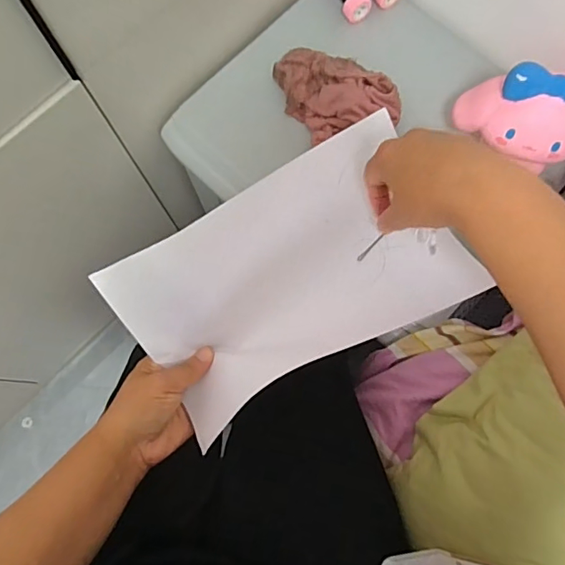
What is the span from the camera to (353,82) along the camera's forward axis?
0.607 metres

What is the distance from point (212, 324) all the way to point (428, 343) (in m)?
0.259

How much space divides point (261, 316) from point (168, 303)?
0.283 feet

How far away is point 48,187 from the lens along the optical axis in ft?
2.470

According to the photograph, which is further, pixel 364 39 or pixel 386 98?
pixel 364 39

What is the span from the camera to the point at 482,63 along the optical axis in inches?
25.98

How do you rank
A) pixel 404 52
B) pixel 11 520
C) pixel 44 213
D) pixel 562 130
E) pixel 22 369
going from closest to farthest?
pixel 11 520 < pixel 562 130 < pixel 404 52 < pixel 44 213 < pixel 22 369

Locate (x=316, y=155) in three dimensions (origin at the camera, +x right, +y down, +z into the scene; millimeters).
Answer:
(30, -111, 429)

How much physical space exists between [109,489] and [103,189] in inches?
21.75

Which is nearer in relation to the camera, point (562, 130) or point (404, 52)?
point (562, 130)

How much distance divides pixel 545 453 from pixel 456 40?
1.784ft

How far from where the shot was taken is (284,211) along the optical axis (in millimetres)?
430

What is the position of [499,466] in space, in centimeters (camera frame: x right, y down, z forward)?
(19.1, 16.3, 43.0)

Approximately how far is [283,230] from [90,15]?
0.299 metres

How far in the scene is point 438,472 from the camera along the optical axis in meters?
0.473

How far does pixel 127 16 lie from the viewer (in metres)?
0.523

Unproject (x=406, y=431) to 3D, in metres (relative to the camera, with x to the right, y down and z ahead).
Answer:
(0.136, 0.163, 0.534)

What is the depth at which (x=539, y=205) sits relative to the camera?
0.284 metres

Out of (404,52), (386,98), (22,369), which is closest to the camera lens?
(386,98)

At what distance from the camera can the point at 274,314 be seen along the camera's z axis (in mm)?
452

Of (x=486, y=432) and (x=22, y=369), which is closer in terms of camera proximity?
(x=486, y=432)

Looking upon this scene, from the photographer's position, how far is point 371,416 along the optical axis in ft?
1.849

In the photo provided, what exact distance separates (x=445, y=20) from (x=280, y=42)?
0.759ft
